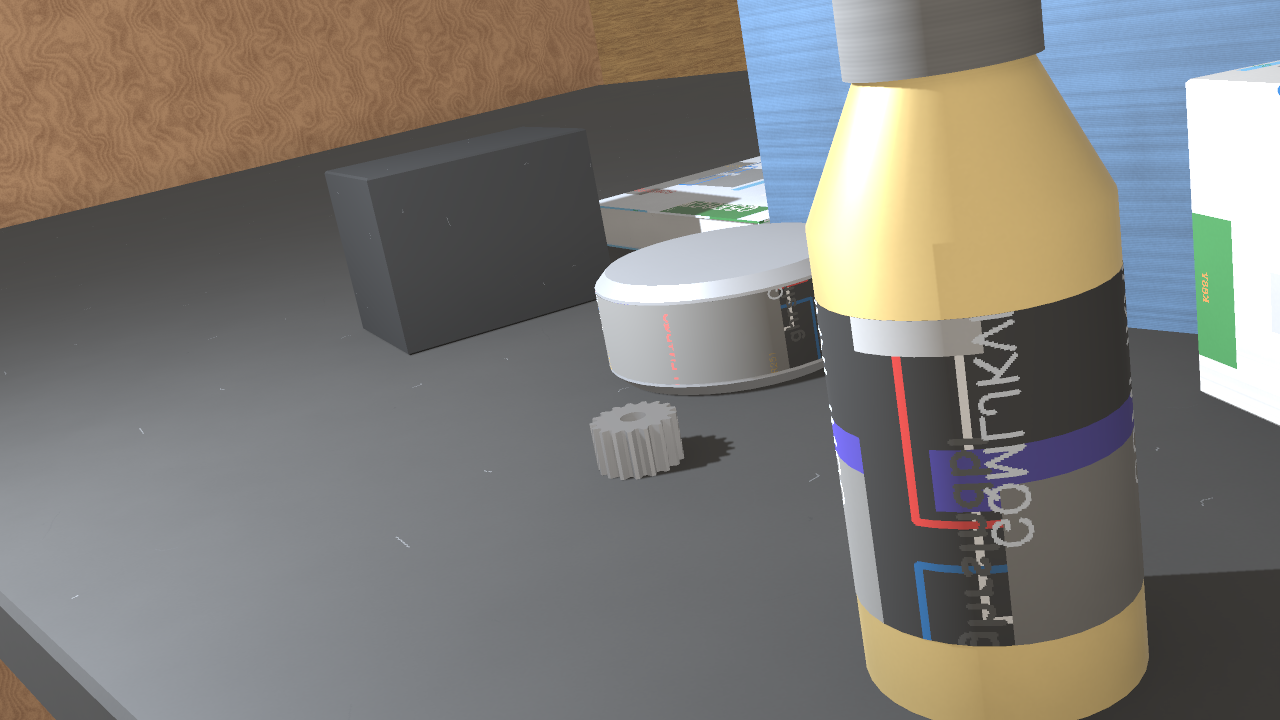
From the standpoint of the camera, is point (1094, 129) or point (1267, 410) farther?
point (1094, 129)

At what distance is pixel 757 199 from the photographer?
0.561m

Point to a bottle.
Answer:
(978, 369)

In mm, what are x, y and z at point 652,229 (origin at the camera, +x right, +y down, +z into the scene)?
(6, -62, 590)

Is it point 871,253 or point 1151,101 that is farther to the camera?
point 1151,101

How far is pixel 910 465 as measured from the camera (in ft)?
0.611

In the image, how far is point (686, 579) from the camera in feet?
0.860

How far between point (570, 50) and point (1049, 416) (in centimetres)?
165.9

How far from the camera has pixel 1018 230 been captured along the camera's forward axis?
17.1 cm

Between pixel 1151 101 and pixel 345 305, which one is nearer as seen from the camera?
pixel 1151 101

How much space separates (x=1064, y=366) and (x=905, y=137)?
0.040 m

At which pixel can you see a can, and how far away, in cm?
(712, 311), 36.3 cm

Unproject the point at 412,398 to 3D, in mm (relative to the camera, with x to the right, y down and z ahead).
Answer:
(-79, 13, 428)

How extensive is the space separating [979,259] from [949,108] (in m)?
0.022

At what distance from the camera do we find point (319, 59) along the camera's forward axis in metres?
1.522

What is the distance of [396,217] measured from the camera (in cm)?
47.3

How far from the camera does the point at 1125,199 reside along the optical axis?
1.164 feet

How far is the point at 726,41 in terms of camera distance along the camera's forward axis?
509.8 cm

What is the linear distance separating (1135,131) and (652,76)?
4630 millimetres
